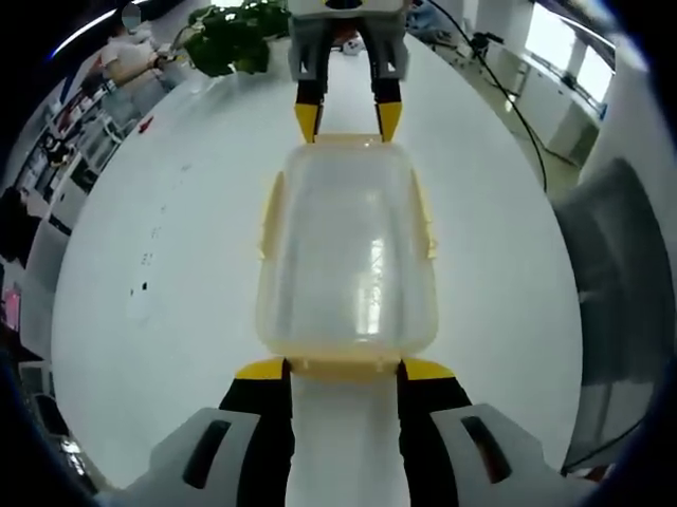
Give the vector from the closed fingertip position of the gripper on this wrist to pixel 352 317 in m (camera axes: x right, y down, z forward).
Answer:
(0.010, 0.001, 0.054)

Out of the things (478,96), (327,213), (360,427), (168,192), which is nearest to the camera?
(360,427)

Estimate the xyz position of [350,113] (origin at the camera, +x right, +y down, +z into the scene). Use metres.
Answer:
(0.012, -0.234, 0.320)

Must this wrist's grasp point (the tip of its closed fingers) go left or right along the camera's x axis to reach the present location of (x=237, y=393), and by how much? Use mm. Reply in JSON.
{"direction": "left", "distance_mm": 38}

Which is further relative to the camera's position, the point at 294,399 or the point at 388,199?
the point at 388,199

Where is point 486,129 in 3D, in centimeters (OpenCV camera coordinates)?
(26.6, -23.4, 30.8)

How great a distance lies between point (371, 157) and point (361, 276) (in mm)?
138

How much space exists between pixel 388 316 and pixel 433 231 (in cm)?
10.4

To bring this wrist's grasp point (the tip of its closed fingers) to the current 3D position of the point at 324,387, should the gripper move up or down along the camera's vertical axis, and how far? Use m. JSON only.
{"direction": "down", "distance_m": 0.061}

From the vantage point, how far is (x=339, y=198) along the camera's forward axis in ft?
0.731

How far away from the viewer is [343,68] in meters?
0.428

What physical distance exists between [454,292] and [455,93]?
468 mm

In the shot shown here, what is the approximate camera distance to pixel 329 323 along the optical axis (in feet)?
0.581

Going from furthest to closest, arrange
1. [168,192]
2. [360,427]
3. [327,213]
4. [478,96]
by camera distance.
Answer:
[478,96], [168,192], [327,213], [360,427]

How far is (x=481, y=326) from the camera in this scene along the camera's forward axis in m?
0.179

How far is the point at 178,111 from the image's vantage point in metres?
0.429

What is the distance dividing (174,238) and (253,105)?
31.6cm

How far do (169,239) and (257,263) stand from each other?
0.150 metres

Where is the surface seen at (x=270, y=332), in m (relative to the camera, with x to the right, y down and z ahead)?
(-0.064, 0.068, 0.181)

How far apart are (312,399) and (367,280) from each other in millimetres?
115

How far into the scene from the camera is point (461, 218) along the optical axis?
0.229 meters

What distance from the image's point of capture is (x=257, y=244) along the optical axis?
223 mm

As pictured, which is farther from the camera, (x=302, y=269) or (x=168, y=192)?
(x=168, y=192)

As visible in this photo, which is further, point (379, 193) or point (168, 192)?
point (168, 192)

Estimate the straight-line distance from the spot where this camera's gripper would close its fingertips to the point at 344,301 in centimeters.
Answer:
6.1

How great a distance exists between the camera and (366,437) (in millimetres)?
143

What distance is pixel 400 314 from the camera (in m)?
0.178
